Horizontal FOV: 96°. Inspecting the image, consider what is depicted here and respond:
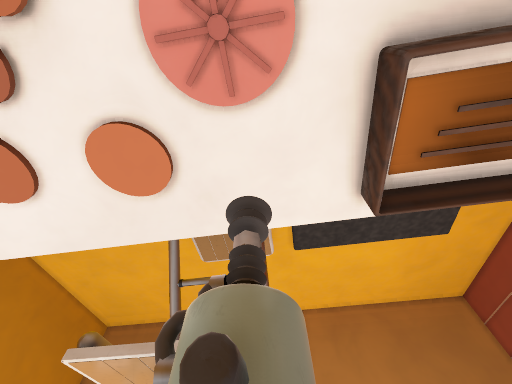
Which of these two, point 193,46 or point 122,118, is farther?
point 122,118

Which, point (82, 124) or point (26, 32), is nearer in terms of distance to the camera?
point (26, 32)

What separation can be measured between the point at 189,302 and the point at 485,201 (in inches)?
90.66

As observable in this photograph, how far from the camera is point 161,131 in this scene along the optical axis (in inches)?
16.40

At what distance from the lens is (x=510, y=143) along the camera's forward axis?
0.42m

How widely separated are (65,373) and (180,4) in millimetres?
2856

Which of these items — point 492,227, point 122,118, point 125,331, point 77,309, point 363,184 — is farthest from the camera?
point 125,331

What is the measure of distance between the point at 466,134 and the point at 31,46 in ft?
2.38

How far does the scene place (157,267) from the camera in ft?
6.18

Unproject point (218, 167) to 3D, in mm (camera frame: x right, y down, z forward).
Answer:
(-75, -49, 460)

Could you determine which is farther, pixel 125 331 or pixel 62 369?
pixel 125 331

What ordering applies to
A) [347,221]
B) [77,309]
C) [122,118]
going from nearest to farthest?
1. [122,118]
2. [347,221]
3. [77,309]

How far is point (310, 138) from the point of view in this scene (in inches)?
16.79

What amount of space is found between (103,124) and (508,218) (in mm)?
2367

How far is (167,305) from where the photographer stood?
7.288 ft

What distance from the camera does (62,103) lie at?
0.39m

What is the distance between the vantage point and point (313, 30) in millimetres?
332

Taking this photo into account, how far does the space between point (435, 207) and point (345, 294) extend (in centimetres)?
199.5

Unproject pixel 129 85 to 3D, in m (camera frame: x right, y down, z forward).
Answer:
(-0.204, -0.172, 0.372)

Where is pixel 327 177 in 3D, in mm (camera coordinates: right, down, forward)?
(147, -30, 476)

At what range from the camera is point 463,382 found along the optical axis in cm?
168.9

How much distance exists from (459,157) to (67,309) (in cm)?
282.9

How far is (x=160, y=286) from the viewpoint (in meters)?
2.04
